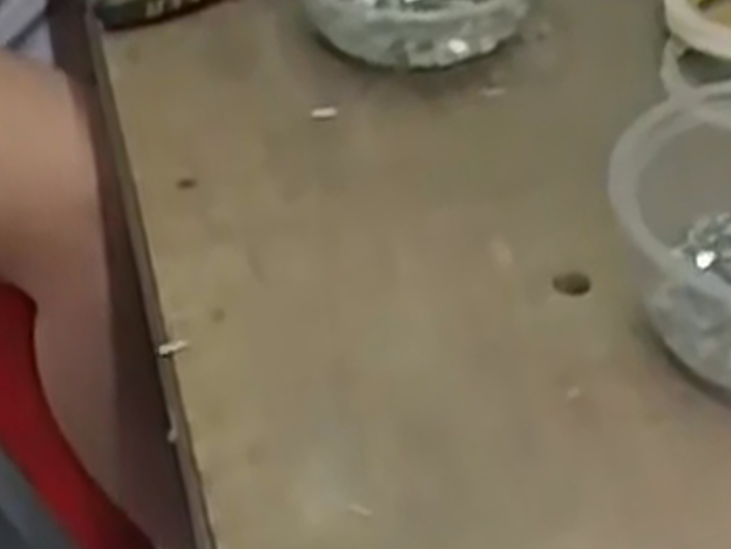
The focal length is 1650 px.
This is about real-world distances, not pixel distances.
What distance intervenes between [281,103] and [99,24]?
0.099 meters

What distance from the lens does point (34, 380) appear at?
966 mm

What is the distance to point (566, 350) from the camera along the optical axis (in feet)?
1.776

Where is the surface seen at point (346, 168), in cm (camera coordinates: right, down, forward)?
(-0.7, -4.0, 62.1)

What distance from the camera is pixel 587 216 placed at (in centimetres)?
57.2

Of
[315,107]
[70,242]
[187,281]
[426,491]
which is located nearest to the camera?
[426,491]

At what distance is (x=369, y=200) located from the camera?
0.608 m

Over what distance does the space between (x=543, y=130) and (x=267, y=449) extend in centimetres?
19.5

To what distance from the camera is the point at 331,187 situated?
0.610 meters

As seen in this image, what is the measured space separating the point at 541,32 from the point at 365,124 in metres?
0.092

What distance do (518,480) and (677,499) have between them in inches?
1.88

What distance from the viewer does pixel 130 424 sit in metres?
0.972

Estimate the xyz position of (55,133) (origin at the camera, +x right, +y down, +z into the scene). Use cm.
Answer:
(-15.5, -7.1, 82.4)

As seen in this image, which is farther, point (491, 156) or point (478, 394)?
point (491, 156)

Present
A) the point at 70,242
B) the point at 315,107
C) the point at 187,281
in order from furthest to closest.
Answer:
the point at 70,242 > the point at 315,107 > the point at 187,281

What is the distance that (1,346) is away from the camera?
0.949 meters

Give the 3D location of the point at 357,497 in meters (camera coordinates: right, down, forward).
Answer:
(-0.003, 0.067, 0.499)

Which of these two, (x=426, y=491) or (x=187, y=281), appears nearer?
(x=426, y=491)

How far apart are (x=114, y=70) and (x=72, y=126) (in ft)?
0.463

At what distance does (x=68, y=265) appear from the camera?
863mm

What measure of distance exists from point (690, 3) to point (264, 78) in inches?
6.98

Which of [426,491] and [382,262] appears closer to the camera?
[426,491]

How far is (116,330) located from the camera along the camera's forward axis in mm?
903
